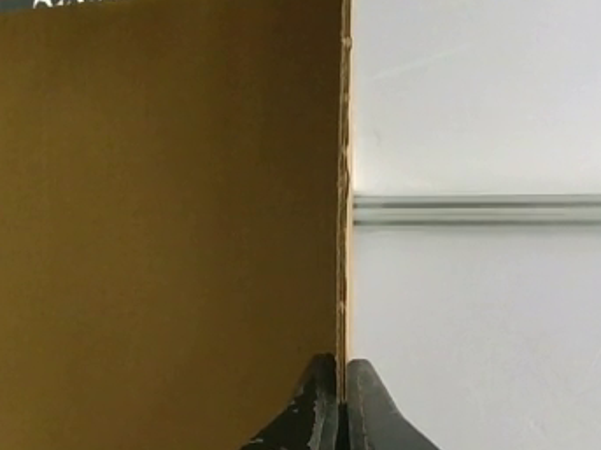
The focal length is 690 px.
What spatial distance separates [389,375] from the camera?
676mm

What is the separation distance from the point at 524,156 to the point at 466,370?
235 mm

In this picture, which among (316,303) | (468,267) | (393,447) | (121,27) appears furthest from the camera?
(468,267)

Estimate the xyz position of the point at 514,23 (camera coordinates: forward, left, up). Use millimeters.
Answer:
(605, -188, 176)

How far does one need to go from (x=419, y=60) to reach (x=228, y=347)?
0.523m

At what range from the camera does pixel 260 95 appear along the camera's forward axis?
0.198 m

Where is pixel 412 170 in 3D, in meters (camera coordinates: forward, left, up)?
(0.778, -0.127, 0.060)

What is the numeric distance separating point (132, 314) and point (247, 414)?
4.5 cm

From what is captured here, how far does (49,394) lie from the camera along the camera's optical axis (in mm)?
204

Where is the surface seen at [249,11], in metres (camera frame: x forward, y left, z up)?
(0.201, 0.014, 0.060)

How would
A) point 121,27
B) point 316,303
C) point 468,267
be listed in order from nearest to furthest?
point 316,303 < point 121,27 < point 468,267

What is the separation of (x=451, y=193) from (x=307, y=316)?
63.0 centimetres

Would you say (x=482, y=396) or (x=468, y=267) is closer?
(x=482, y=396)

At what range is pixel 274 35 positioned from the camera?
199mm

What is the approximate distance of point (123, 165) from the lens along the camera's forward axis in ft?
0.677

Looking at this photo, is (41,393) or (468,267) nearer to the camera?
(41,393)

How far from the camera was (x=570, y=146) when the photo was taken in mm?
691

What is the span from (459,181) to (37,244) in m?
0.619

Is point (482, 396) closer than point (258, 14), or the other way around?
point (258, 14)

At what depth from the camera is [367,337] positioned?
71.4 centimetres

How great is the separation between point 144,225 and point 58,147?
36mm

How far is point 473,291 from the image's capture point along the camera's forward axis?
71.7cm

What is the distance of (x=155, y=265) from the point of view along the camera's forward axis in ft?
0.660
